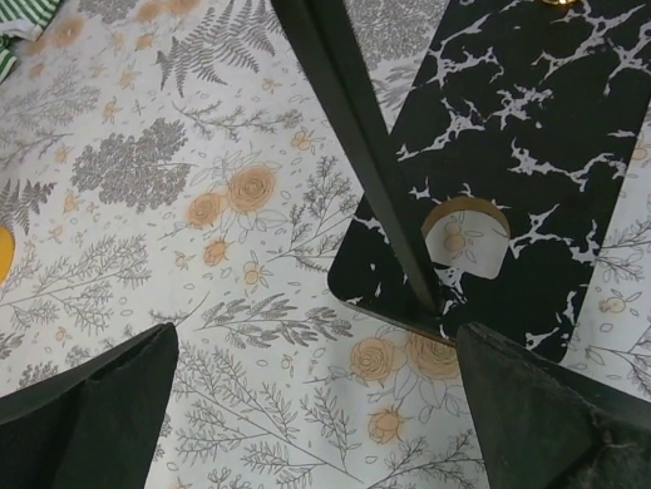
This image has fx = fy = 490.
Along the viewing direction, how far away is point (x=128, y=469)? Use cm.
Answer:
Its depth is about 11.0cm.
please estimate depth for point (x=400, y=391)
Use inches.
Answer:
11.2in, roughly.
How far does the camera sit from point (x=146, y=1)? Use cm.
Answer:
Estimated at 50.4cm.
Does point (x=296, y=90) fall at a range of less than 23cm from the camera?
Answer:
no
